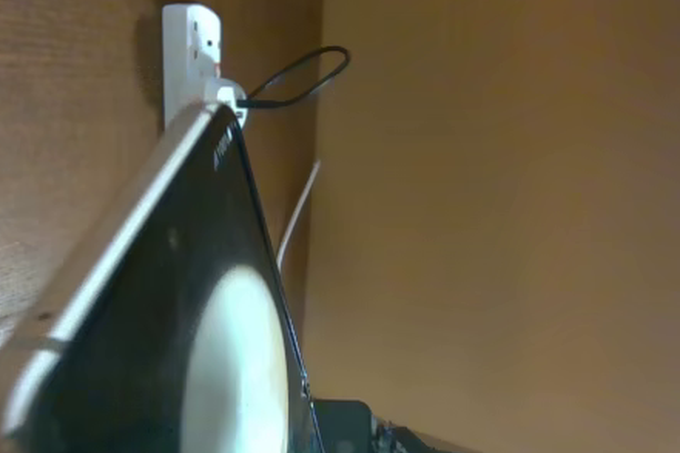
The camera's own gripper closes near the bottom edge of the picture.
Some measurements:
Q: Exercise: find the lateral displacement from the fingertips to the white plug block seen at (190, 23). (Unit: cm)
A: 7.9 to the left
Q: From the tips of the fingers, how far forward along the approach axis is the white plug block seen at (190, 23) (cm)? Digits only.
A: 38.8
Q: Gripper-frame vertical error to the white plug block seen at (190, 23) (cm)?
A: 7.6 up
